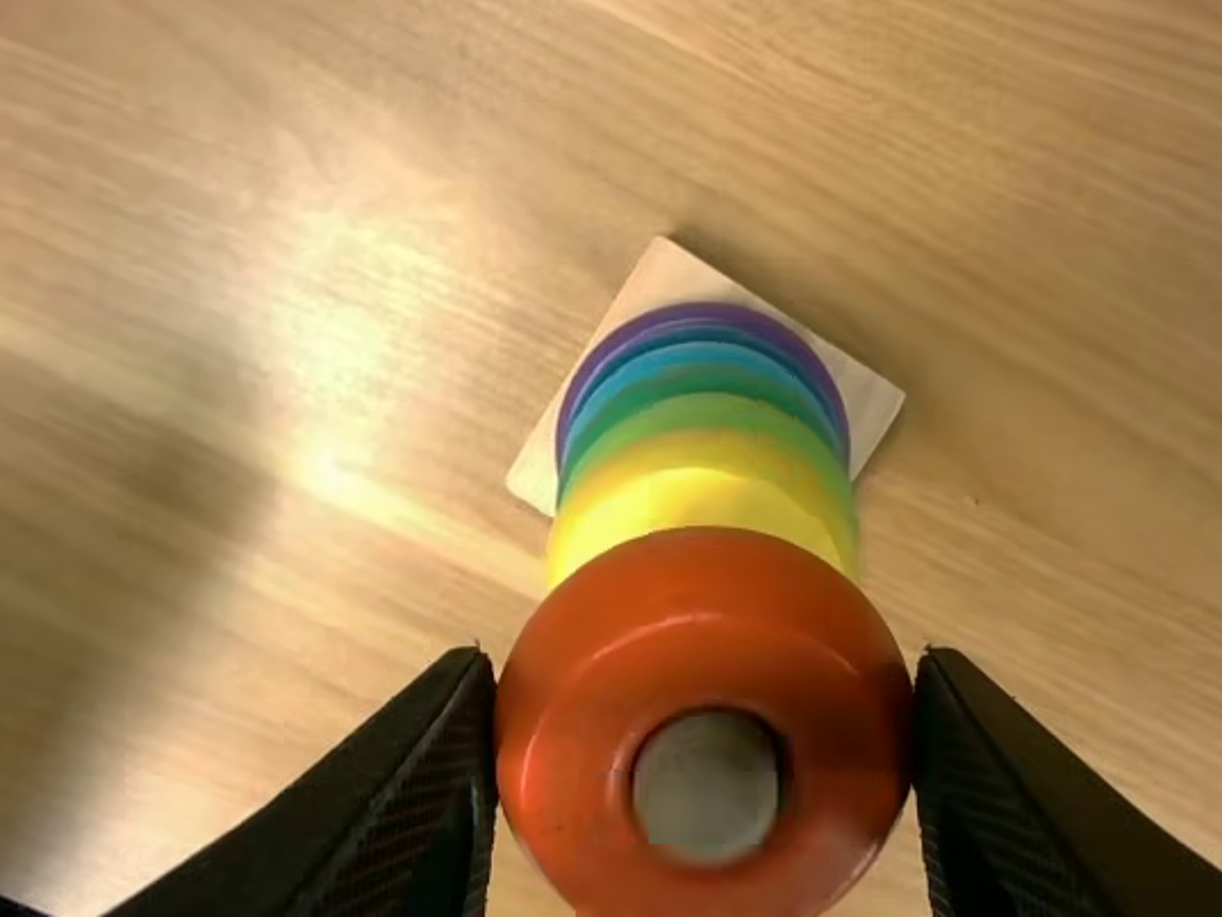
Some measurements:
Determine the physical width of the peg located at (706,790). Roughly 0.5 in
The peg located at (706,790) or the table located at (1129,167), farther from camera? The table
